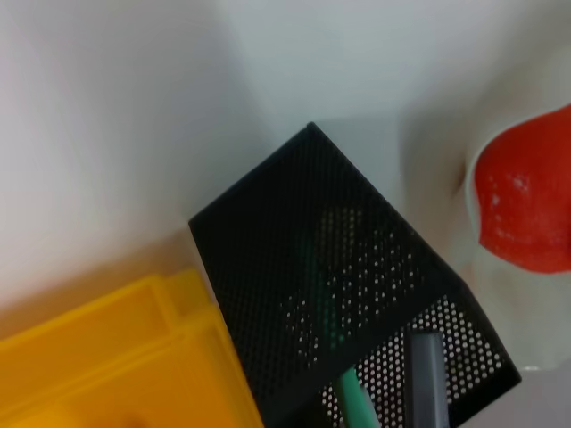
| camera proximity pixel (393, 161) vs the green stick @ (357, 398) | green stick @ (357, 398) |
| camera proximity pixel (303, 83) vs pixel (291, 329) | pixel (291, 329) |
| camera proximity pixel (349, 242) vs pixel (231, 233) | pixel (349, 242) |
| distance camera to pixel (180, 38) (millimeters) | 194 |
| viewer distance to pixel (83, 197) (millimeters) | 214 |
